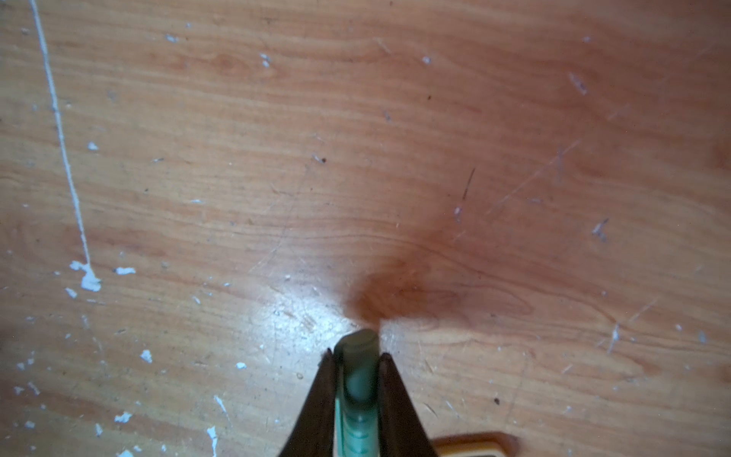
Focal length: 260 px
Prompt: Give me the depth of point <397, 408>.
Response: 6.8cm

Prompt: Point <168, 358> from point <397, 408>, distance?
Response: 12.4cm

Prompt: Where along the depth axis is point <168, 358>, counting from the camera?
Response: 12.9cm

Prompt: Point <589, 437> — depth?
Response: 11.3cm

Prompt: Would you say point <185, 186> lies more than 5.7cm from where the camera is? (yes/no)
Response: yes

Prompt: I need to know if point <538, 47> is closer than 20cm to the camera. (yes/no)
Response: yes

